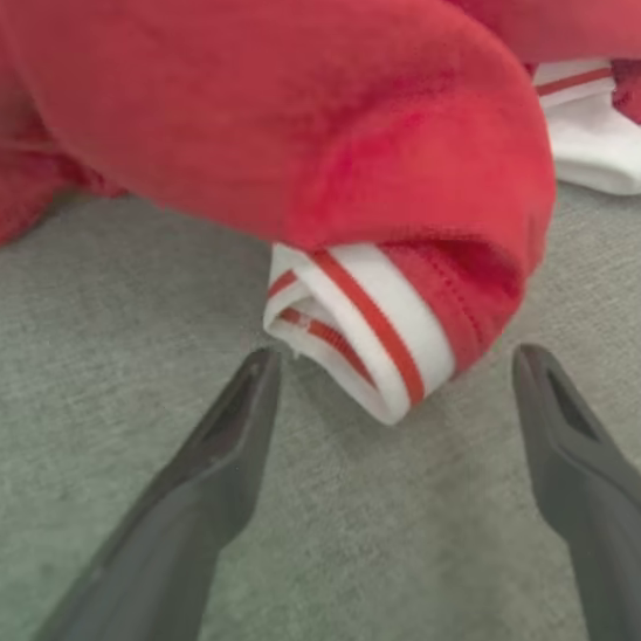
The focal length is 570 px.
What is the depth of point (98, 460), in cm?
10.7
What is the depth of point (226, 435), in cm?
8.6
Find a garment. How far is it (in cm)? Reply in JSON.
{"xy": [241, 62], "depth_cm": 8.6}
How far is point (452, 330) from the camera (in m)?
0.103
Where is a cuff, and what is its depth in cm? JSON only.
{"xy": [350, 316], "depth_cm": 10.2}
